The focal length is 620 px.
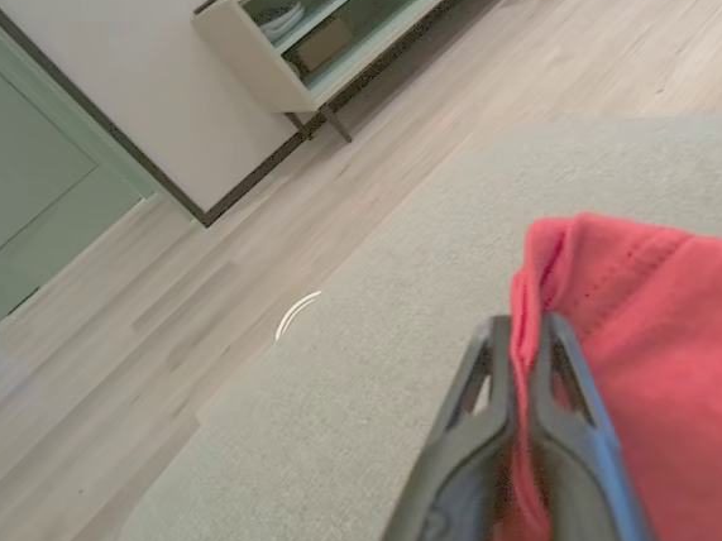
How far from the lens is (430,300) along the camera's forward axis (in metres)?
0.401

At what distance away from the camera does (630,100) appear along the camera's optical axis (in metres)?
1.149

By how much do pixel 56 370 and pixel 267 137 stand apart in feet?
3.218

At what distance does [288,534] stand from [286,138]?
2039 millimetres

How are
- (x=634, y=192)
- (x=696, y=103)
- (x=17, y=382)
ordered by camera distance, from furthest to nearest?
(x=17, y=382)
(x=696, y=103)
(x=634, y=192)

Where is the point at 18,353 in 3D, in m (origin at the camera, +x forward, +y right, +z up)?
(2.574, -1.210, -0.303)

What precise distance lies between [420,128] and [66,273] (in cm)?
192.5

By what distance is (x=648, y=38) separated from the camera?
1.294 metres

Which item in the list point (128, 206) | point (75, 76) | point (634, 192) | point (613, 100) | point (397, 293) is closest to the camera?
point (634, 192)

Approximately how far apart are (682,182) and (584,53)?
4.140 ft

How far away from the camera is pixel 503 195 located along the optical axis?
0.444 m

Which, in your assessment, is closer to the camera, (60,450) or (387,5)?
(60,450)

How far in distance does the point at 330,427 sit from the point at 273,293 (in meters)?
1.203

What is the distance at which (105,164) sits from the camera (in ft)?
9.548

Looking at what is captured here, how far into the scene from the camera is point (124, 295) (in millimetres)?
2285

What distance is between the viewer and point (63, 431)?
1779 mm

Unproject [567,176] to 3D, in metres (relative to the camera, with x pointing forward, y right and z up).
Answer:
(0.408, 0.138, 0.065)

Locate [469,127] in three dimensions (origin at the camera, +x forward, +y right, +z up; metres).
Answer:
(1.541, 0.267, 0.359)

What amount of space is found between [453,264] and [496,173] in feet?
0.349

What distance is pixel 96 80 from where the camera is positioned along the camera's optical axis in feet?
6.721

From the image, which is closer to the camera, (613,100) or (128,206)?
(613,100)

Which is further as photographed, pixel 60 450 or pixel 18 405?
pixel 18 405

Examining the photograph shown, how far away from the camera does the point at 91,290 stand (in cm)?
258.5
